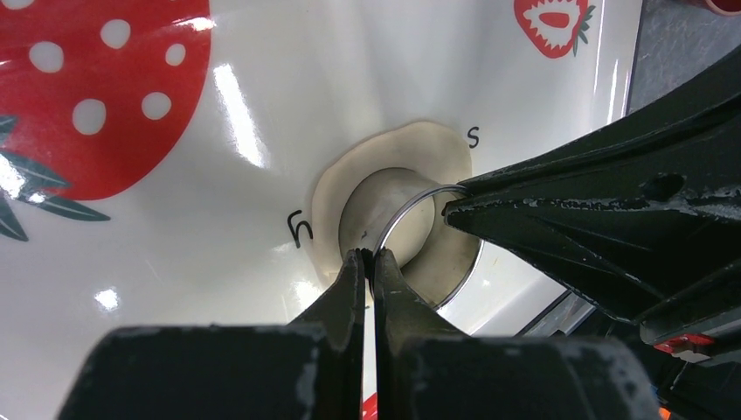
Prompt: To center the gripper on the strawberry-print tray at 186,105, go left or right?
Response: left

Prompt: How far must I push the gripper forward so the fingertips line up with the strawberry-print tray at 186,105?
Response: 0.6 inches

